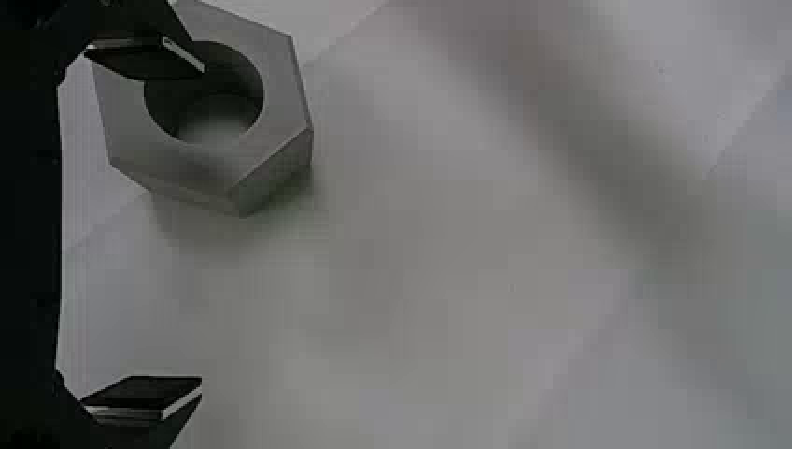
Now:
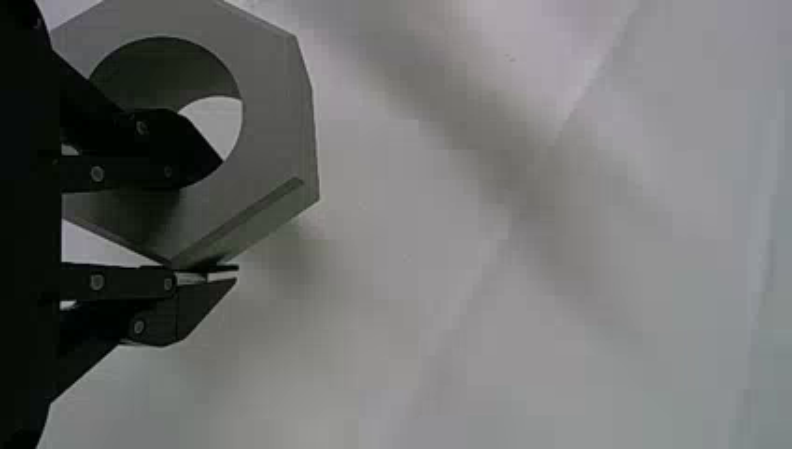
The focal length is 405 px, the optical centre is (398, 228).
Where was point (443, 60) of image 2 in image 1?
[580, 75]
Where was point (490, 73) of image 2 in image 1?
[633, 92]
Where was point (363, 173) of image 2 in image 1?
[479, 199]
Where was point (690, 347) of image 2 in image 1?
out of view
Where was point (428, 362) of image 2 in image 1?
[528, 415]
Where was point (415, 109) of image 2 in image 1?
[543, 130]
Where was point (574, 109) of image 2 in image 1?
[734, 138]
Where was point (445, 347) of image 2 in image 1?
[548, 401]
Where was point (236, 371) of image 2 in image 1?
[331, 395]
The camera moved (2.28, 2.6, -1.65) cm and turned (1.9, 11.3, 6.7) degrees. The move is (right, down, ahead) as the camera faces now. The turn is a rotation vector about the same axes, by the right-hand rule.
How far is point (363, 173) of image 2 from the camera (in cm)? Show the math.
In image 1: (479, 199)
Lens distortion: small
With the camera's turn undone = (479, 199) rotated by (-1.9, -11.3, -6.7) degrees = (395, 208)
Shift in y = 208 - 173 = 35 px
Pixels from centre = 208 - 228 = -20 px
Depth = (focal length * move down - pixels from centre * move ahead) / shift = (405 * 2.6 - (-20) * (-1.65)) / 35 = (1053 - 33) / 35 = 1020 / 35 = 29.1 cm
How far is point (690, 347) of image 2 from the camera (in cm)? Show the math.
In image 1: out of view, so can't triangulate
Estimated depth: about 36.2 cm
